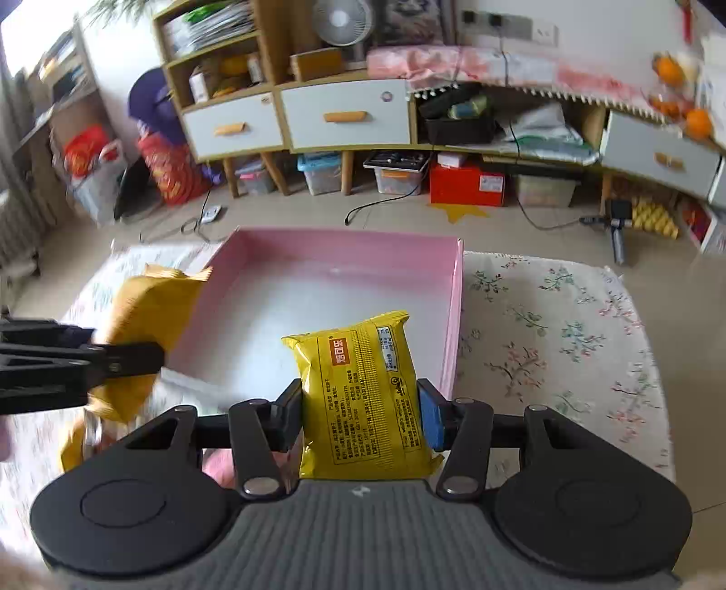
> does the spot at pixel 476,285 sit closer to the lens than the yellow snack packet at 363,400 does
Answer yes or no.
no
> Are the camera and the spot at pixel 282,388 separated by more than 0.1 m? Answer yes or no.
yes
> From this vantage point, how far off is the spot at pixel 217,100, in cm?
85.9
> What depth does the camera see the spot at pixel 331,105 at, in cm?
82.5
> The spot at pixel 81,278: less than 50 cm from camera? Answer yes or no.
no
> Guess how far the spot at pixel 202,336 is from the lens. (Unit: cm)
32.2
